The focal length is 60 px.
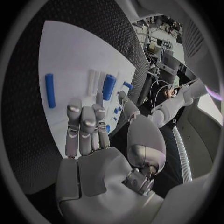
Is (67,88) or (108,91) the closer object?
(67,88)

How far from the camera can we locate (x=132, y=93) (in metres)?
0.46

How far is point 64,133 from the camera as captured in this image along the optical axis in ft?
0.49

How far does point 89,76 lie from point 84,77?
0.02 metres

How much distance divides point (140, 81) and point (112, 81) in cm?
44.9

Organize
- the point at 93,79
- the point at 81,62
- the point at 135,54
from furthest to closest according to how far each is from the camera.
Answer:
1. the point at 135,54
2. the point at 93,79
3. the point at 81,62

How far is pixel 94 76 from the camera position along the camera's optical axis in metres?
0.15

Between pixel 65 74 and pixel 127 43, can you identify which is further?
pixel 127 43

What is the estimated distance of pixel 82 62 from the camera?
4.36 inches

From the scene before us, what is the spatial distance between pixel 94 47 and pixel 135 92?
1.521 ft

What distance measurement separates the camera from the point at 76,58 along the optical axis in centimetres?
9.6

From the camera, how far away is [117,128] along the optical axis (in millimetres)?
558

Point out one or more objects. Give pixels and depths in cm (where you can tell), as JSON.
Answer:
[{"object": "cylinder", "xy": [108, 86], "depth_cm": 16.5}, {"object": "rod", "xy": [50, 90]}]

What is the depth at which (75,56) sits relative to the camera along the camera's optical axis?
3.66 inches

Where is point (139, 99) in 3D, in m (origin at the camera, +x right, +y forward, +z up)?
(0.697, 1.380, 0.228)

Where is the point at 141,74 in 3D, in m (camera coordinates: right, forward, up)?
(0.253, 0.436, 0.245)

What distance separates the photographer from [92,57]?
0.12 metres

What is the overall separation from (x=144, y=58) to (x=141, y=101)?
1.14m
